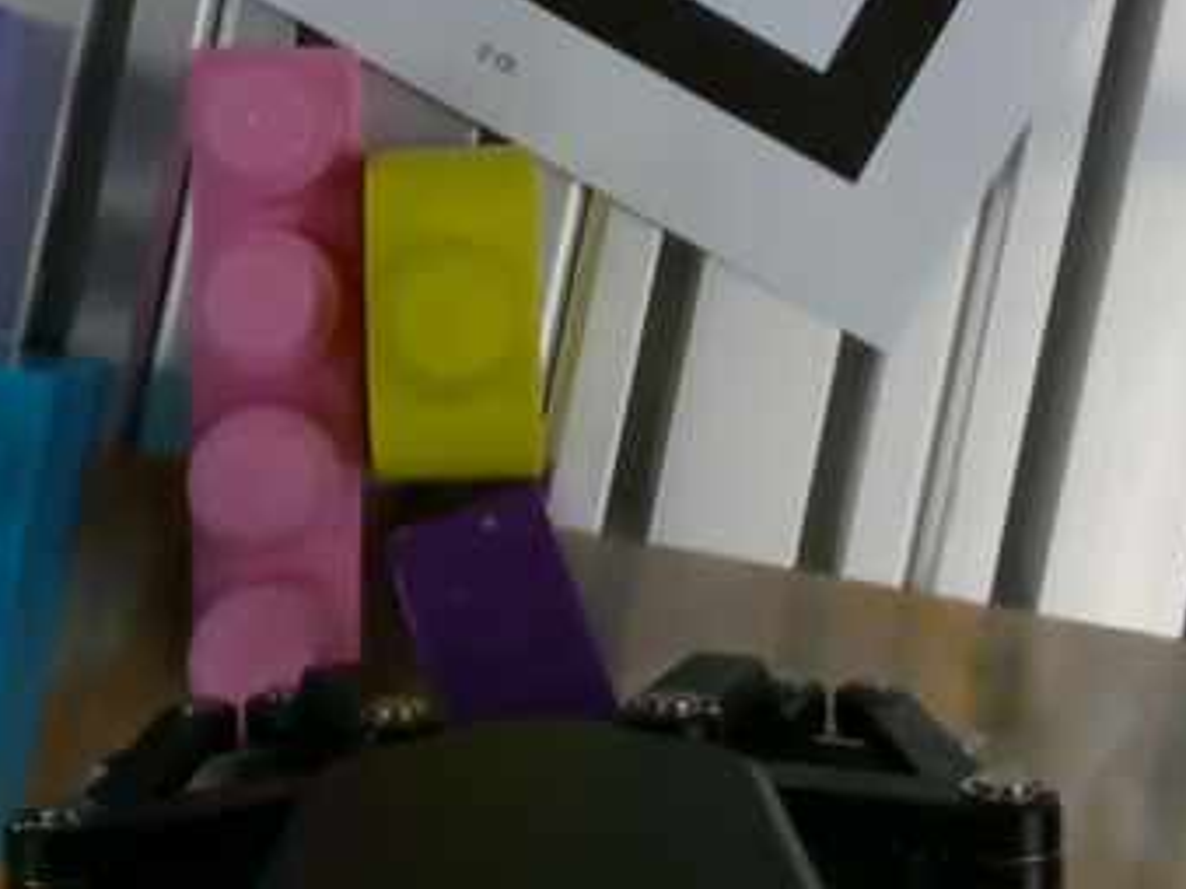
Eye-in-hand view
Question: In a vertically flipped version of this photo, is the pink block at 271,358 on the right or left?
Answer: left

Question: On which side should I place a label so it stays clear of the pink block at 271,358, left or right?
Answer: right

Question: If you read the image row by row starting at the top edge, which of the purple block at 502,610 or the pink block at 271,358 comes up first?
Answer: the pink block

